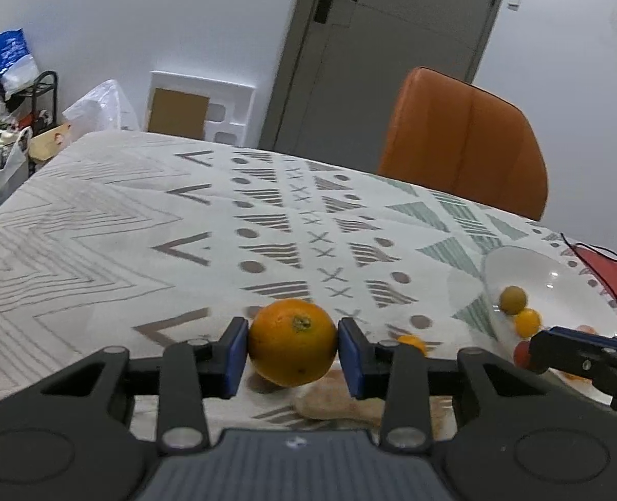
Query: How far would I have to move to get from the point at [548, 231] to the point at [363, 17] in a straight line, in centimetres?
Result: ~128.2 cm
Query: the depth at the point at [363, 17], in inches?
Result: About 54.5 in.
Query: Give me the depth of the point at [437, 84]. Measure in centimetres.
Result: I'd say 69.1 cm.
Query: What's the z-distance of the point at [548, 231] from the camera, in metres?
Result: About 0.538 m.
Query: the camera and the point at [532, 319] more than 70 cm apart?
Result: No
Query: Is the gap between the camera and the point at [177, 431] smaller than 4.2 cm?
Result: No
